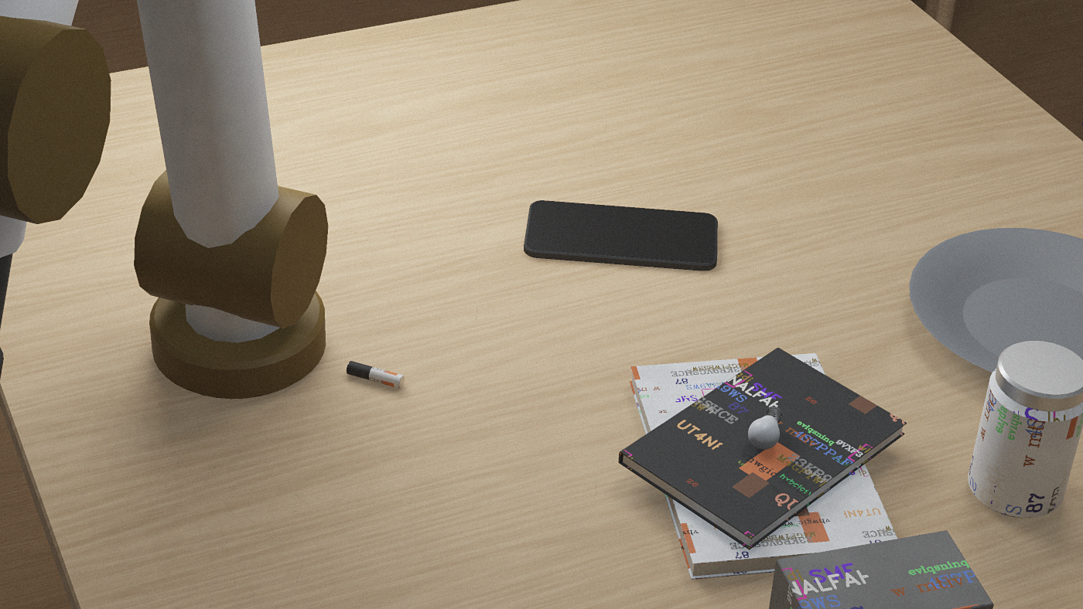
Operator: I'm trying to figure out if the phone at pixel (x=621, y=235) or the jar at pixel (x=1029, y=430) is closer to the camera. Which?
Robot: the jar
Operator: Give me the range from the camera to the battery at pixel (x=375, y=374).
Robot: 147 cm
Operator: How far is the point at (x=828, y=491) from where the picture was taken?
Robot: 138 cm
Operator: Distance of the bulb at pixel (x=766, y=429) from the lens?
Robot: 138 cm
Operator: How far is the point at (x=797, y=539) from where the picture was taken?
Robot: 134 cm
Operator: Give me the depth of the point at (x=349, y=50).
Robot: 188 cm
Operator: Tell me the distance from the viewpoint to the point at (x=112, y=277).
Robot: 157 cm
